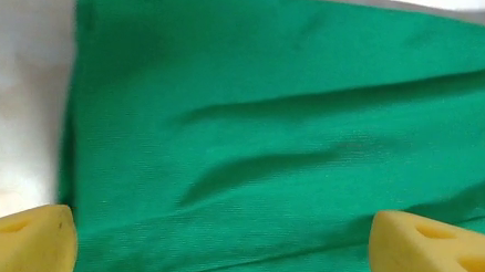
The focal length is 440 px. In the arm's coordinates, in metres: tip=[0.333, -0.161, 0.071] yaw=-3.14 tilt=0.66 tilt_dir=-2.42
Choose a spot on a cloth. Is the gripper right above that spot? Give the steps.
Cloth: at (316, 135)
Going straight down, the gripper lands at: (137, 171)
Offset right in the picture ≈ 0.072 m
Offset up in the picture ≈ 0.007 m
Picture right, in the arm's axes = (cos(yaw), sin(yaw)) = (cos(-3.14), sin(-3.14)) = (-1.000, -0.002)
Picture up, in the arm's axes = (-sin(yaw), cos(yaw)) = (0.002, -1.000)
Move = offset right · picture right + offset up · picture up = 0.072 · (-1.000, -0.002) + 0.007 · (0.002, -1.000) = (-0.072, -0.007) m
New position = tip + move = (0.333, -0.161) + (-0.072, -0.007) = (0.261, -0.168) m
Distance to move = √((-0.072)² + (-0.007)²) = 0.072 m
Lined up (within 0.02 m)? 0.072 ≥ 0.02, so no
